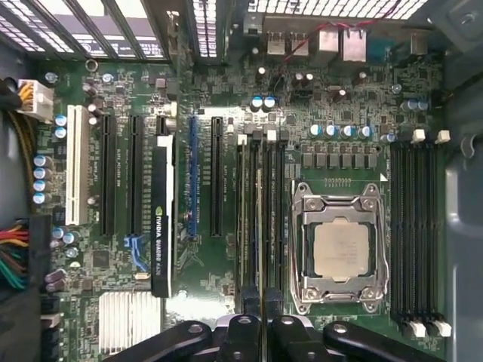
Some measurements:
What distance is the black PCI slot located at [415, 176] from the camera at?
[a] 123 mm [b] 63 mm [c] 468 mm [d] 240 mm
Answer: d
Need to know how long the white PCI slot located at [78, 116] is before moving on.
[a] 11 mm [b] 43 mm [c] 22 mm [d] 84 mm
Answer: d
